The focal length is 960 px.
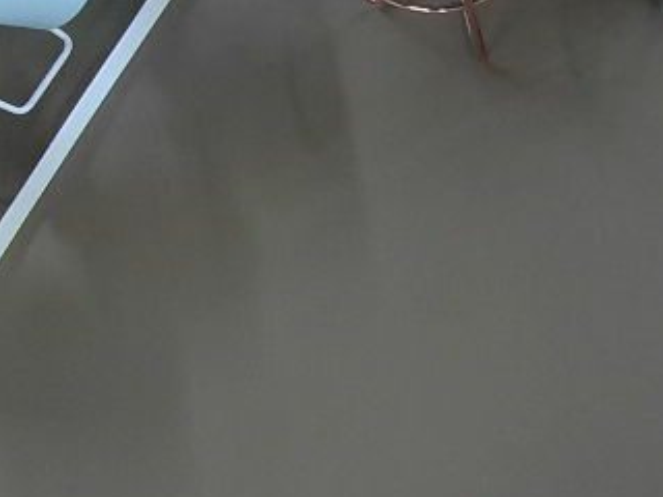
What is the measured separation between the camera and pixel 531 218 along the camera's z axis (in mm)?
410

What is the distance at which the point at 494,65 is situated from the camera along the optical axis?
42.7 cm

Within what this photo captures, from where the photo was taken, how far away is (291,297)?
1.417 ft

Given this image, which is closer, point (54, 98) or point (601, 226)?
point (601, 226)

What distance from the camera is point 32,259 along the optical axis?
469 mm

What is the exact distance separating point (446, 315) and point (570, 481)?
8.5 centimetres

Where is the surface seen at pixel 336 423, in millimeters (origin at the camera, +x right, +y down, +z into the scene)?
(2, 75, 416)

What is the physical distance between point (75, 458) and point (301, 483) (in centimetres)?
10.6

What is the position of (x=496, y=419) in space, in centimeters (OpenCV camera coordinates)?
(6.9, 7.1, 39.9)

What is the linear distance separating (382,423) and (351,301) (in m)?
0.055

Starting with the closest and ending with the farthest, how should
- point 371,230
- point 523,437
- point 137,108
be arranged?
point 523,437, point 371,230, point 137,108

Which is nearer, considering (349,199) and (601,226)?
(601,226)

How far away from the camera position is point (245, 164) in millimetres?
449

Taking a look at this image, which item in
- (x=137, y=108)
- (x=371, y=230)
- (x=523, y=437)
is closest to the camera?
(x=523, y=437)

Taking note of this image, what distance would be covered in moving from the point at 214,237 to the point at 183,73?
0.083 m

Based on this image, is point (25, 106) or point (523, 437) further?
point (25, 106)

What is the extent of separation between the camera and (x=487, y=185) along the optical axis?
418 mm

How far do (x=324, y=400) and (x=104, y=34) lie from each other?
209 millimetres

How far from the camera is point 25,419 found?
45.4 cm

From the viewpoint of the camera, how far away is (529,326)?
402 mm

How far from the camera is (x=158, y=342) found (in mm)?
444

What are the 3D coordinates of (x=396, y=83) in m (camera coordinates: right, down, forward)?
(0.030, -0.075, 0.437)

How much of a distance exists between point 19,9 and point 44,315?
0.489ft
